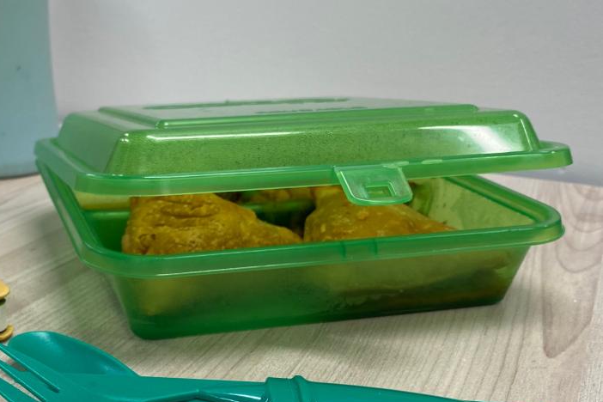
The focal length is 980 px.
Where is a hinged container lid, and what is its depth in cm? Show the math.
Position in the image: (289, 145)
Edges: (36, 149), (564, 145)
Apparent span = √((564 − 36)² + (149 − 145)²) = 528 px
Real span ≈ 23.7 cm
Depth = focal length × real span / apparent span = 980 × 23.7 / 528 = 44.0 cm
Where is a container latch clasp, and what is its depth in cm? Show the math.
Position in the image: (374, 185)
Edges: (337, 178), (411, 191)
Apparent span = √((411 − 337)² + (191 − 178)²) = 75 px
Real span ≈ 3.3 cm
Depth = focal length × real span / apparent span = 980 × 3.3 / 75 = 43.1 cm
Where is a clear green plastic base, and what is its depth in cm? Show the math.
Position in the image: (319, 264)
Edges: (82, 259), (559, 234)
Apparent span = √((559 − 82)² + (259 − 234)²) = 478 px
Real span ≈ 21.7 cm
Depth = focal length × real span / apparent span = 980 × 21.7 / 478 = 44.5 cm
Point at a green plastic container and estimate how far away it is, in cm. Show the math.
Position in the image: (289, 162)
Edges: (57, 205), (551, 210)
Apparent span = √((551 − 57)² + (210 − 205)²) = 494 px
Real span ≈ 22.3 cm
Depth = focal length × real span / apparent span = 980 × 22.3 / 494 = 44.2 cm
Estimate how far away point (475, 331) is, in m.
0.456
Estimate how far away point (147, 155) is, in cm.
42.7
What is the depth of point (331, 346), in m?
0.441
